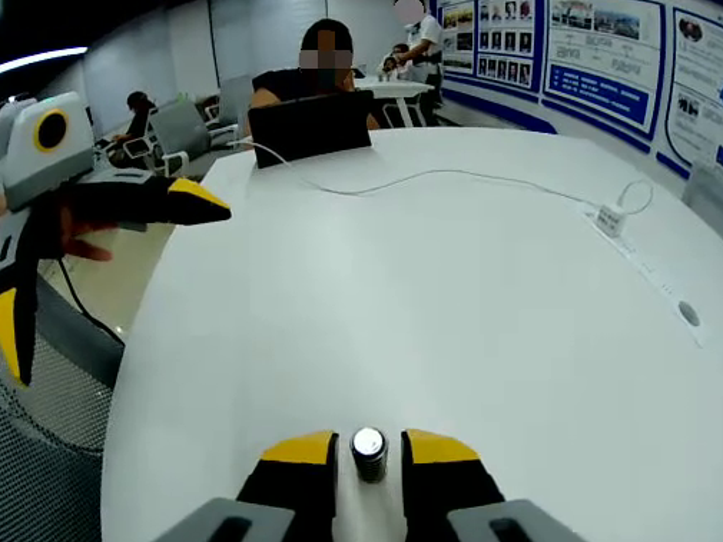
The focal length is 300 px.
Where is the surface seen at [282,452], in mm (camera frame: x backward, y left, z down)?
(-89, 28, 63)

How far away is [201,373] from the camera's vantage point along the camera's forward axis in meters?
0.195

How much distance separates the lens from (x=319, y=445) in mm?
97

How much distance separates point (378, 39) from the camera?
3447 millimetres

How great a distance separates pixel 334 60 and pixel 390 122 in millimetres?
1389

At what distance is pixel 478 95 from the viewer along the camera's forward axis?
9.729ft

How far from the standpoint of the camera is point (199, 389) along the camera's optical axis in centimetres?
18.4

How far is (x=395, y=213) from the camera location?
1.155 ft

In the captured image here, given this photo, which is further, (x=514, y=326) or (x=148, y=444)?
(x=514, y=326)

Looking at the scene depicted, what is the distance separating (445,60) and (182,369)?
14.974 feet

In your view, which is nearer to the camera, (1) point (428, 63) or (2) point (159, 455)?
(2) point (159, 455)

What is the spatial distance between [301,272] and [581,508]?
0.961ft

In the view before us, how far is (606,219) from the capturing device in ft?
0.986

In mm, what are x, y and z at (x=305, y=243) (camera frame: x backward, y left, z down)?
(-315, 59, -29)

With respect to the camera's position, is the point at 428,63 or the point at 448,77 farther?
the point at 448,77

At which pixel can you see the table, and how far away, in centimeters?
[324, 223], 34.4 centimeters

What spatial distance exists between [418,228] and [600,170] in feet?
1.896

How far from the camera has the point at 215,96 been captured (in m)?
3.401
